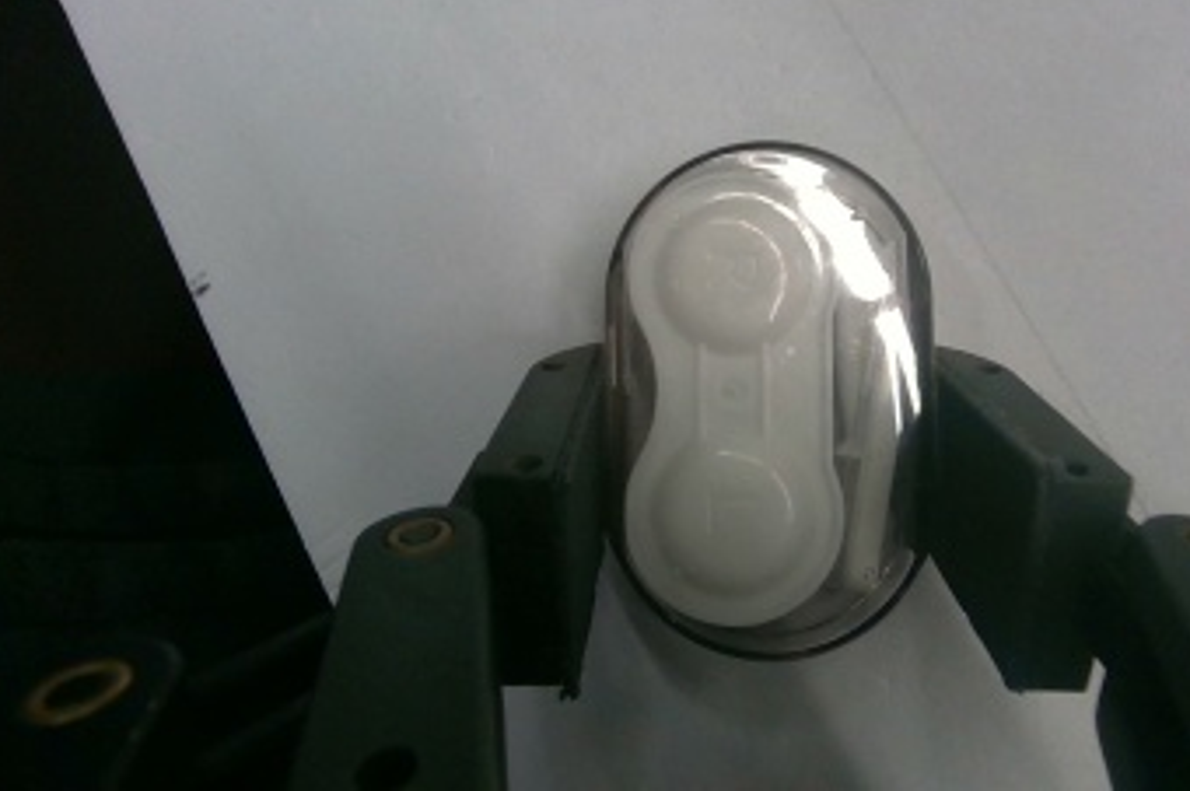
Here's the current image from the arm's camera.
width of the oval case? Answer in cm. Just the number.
3.6
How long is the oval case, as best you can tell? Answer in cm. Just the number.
5.9
